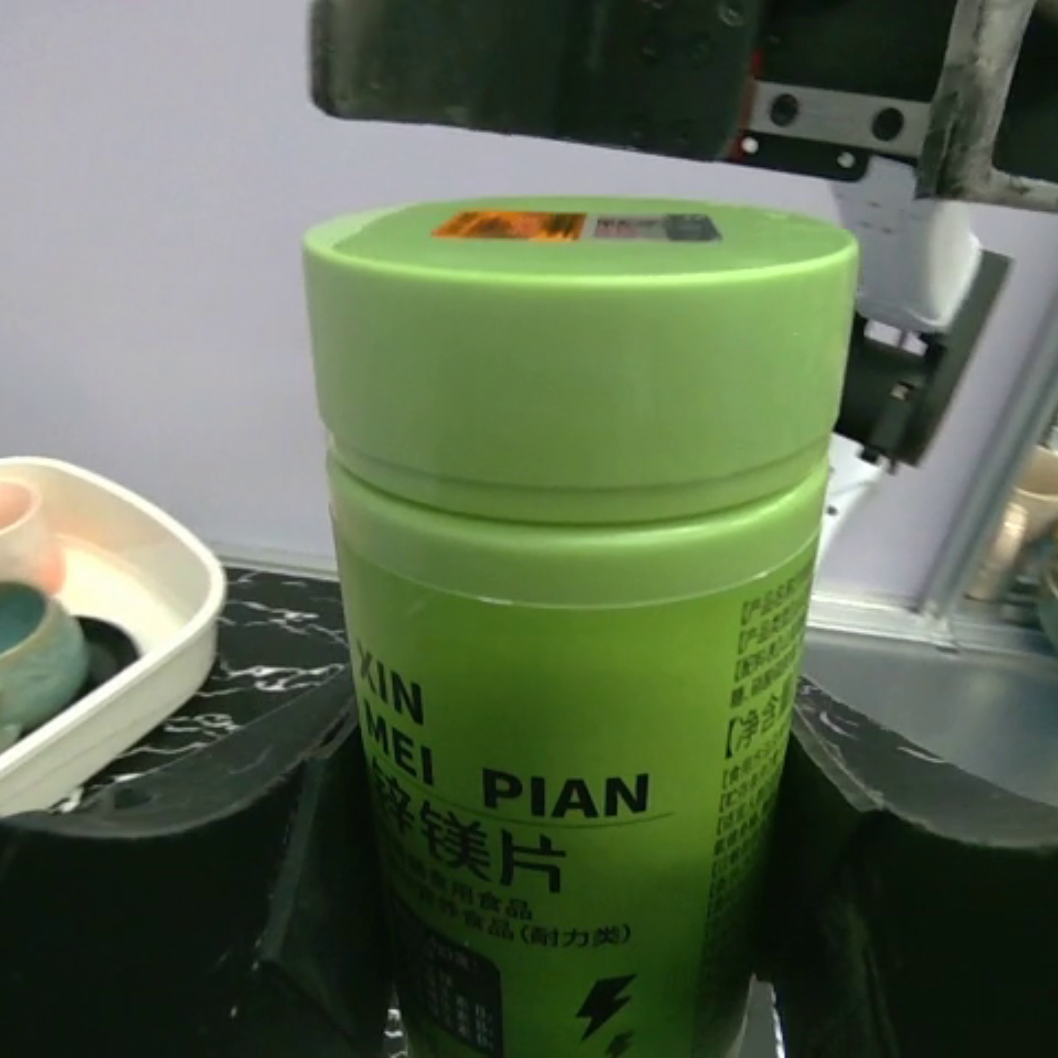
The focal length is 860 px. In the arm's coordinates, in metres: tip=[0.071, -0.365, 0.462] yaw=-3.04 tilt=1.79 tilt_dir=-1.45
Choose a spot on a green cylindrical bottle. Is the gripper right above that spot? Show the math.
Green cylindrical bottle: at (578, 395)
Going straight down, the gripper lands at: (574, 648)
Offset right in the picture ≈ -0.004 m
Offset up in the picture ≈ -0.052 m (as if seen from straight overhead; perspective puts the point's pixel above the landing spot)
Picture right, in the arm's axes = (cos(yaw), sin(yaw)) = (cos(-3.04), sin(-3.04)) = (-0.995, -0.101)
Picture up, in the arm's axes = (-sin(yaw), cos(yaw)) = (0.101, -0.995)
Move = offset right × picture right + offset up × picture up = -0.004 × (-0.995, -0.101) + (-0.052) × (0.101, -0.995) = (-0.001, 0.052) m
New position = tip + move = (0.071, -0.365) + (-0.001, 0.052) = (0.070, -0.313) m
Length of the move = √((-0.001)² + 0.052²) = 0.052 m
Lined up (within 0.02 m)? 0.052 ≥ 0.02, so no
